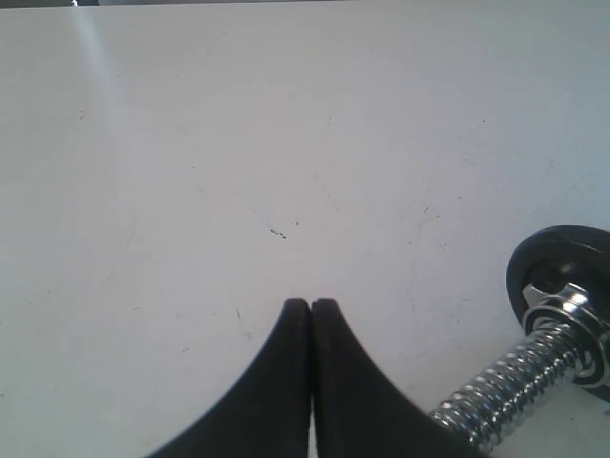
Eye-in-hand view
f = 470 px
the spot at pixel (304, 249) camera depth: 11.8 inches
camera range to the spot at pixel (320, 340): 3.7 inches
Euclidean distance the spot at pixel (122, 113) to the spot at pixel (553, 81): 16.6 inches
farther of the spot at pixel (122, 113) and the spot at pixel (160, 318): The spot at pixel (122, 113)
the spot at pixel (553, 81) observed depth: 18.6 inches
